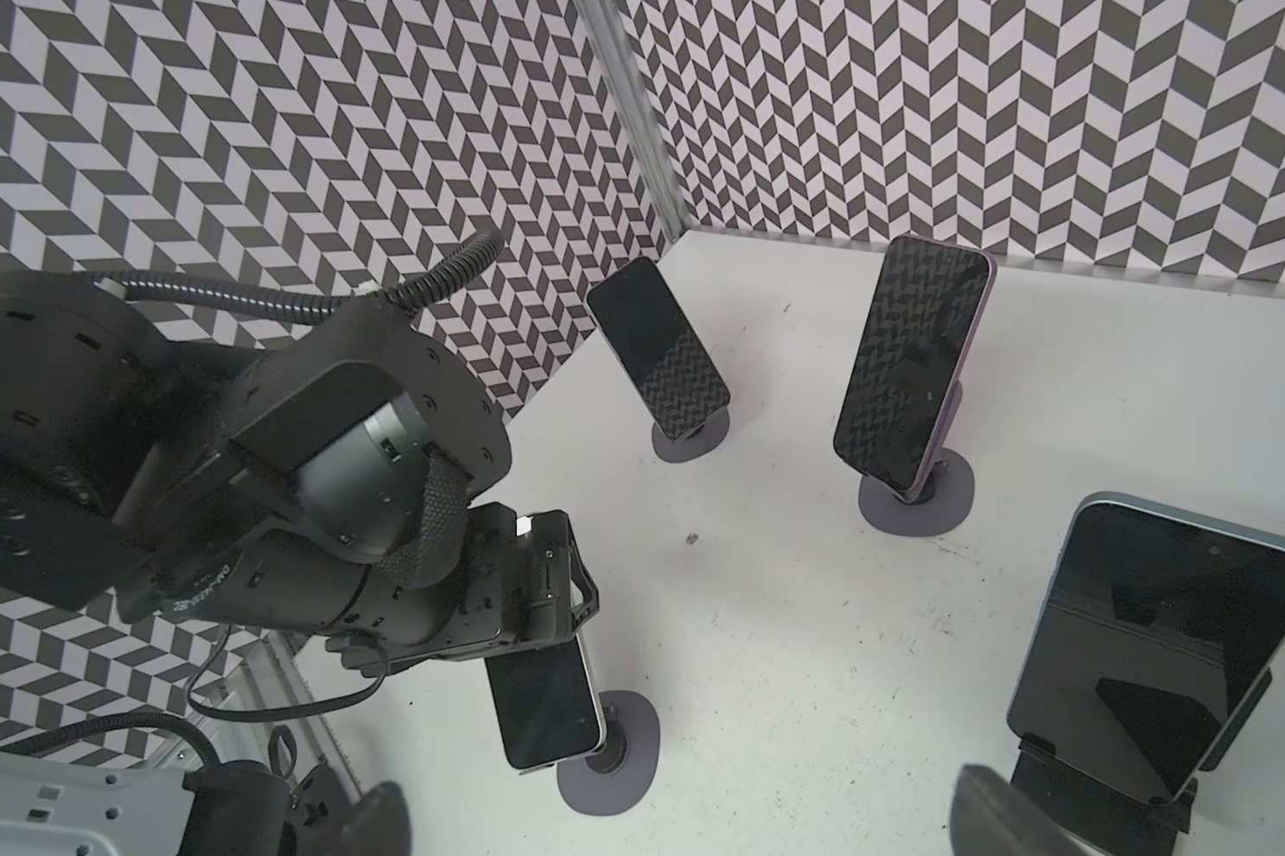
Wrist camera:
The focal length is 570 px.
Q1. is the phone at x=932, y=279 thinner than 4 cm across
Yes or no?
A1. No.

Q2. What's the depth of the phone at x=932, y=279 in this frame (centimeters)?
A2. 34.4 cm.

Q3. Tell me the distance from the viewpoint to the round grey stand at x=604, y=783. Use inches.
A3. 16.3 in.

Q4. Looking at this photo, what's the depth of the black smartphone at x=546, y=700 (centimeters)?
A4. 36.9 cm.

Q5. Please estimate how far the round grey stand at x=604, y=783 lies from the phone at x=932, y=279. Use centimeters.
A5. 38.2 cm.

